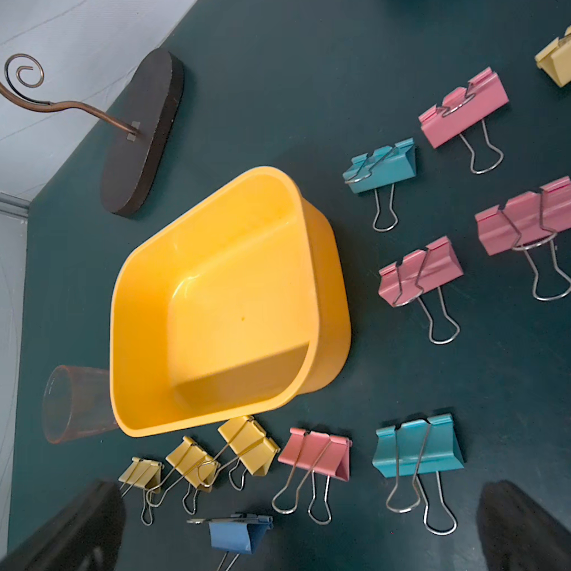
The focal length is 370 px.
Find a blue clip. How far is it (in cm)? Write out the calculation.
Location: (379, 168)
Endpoints: (344, 179), (414, 156)
Apparent span = √((414 - 344)² + (179 - 156)²) = 74 px
True span ≈ 5.1 cm
Distance from the camera = focal length × true span / apparent span = 370 × 5.1 / 74 = 25.5 cm
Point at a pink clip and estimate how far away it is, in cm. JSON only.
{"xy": [476, 101], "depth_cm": 24.4}
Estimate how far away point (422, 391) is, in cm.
24.4
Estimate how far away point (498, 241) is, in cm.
22.3
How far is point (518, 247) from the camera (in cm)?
22.3
